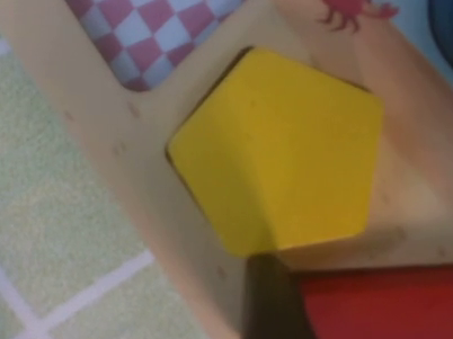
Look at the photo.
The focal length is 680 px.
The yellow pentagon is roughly 36 mm across.
